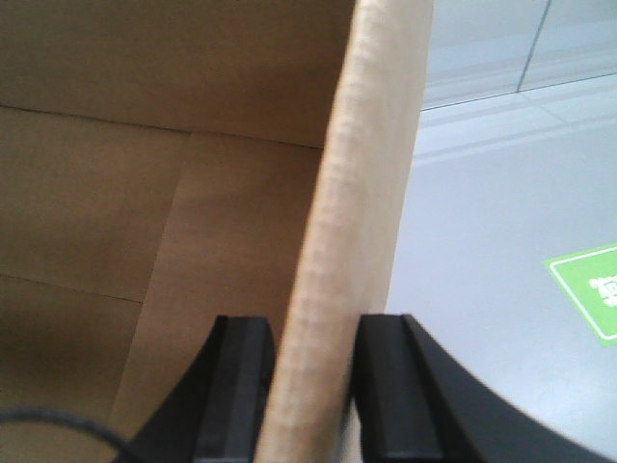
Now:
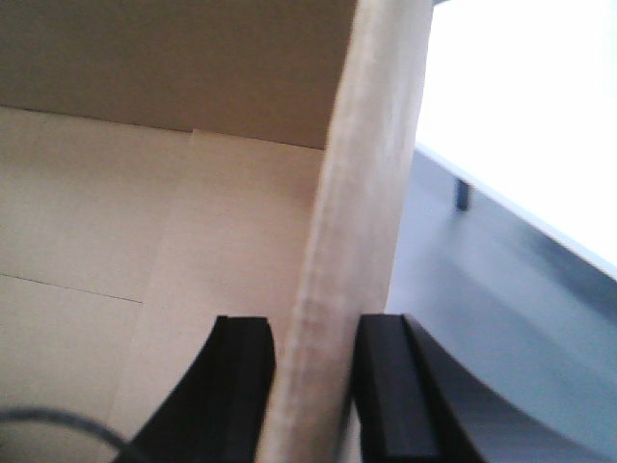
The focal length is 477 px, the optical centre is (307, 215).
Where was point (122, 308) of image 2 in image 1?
[124, 308]
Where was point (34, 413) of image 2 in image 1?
[36, 412]
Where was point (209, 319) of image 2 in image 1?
[210, 319]
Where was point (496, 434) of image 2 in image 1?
on the gripper
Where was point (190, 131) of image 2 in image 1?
[189, 131]
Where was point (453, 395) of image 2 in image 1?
on the gripper
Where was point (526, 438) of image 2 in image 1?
on the gripper
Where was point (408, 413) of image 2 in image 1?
on the gripper
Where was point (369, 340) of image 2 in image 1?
on the gripper
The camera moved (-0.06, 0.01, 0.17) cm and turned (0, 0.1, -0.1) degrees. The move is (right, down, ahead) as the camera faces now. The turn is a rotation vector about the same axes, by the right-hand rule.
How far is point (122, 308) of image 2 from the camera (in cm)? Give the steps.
In image 1: (124, 308)
Lens distortion: small
Corrected for the turn = (124, 308) rotated by (0, -0.1, 0.1) degrees = (123, 308)
Disparity in x = 123 − 122 = 1 px, too small to triangulate
Estimated depth ≈ 33.2 cm
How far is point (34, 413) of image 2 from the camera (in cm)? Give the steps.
In image 1: (36, 412)
Lens distortion: small
Corrected for the turn = (36, 412) rotated by (0, -0.1, 0.1) degrees = (35, 412)
Disparity in x = 35 − 34 = 1 px, too small to triangulate
Estimated depth ≈ 32.3 cm
